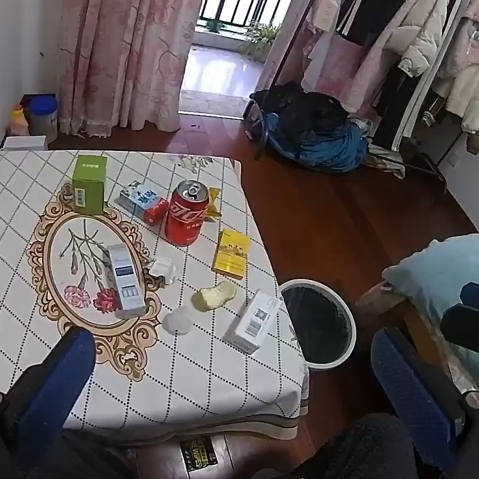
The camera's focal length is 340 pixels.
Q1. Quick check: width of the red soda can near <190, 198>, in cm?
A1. 6.1 cm

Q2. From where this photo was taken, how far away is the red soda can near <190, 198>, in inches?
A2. 20.8 in

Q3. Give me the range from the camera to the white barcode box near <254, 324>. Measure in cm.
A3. 50.1 cm

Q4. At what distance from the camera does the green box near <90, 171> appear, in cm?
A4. 53.5 cm

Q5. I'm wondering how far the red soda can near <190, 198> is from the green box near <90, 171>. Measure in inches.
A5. 7.3 in

